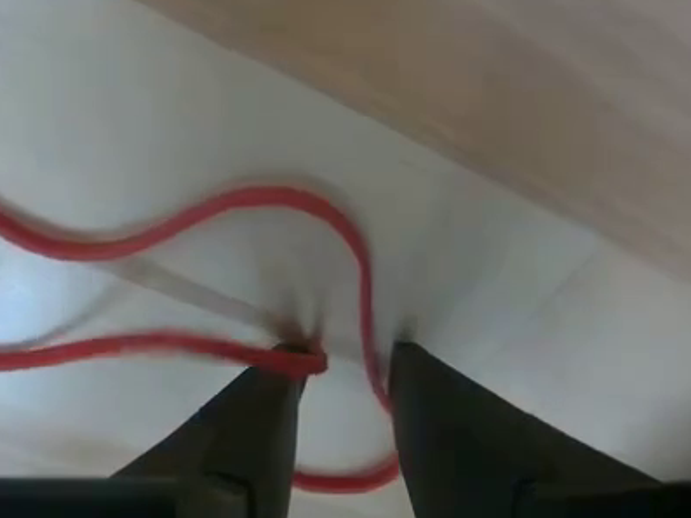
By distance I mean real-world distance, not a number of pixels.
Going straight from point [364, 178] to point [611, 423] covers 72 mm.
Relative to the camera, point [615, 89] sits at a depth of 75 mm.
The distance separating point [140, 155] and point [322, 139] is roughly 23 mm.
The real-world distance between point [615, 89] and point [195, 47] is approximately 53 mm.
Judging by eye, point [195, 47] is 66 mm from the camera.
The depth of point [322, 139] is 74 mm.
